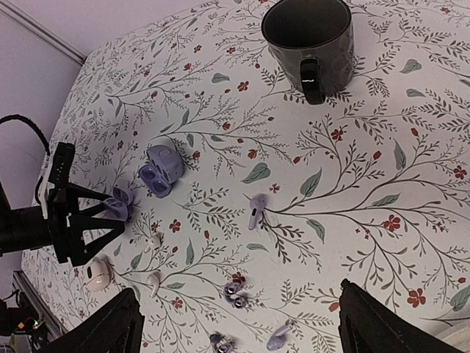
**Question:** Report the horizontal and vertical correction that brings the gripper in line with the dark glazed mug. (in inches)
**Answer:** You'd go 3.3 in right and 4.9 in up.

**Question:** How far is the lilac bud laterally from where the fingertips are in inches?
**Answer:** That's 0.7 in right.

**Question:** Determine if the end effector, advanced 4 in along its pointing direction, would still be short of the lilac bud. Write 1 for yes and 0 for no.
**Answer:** 1

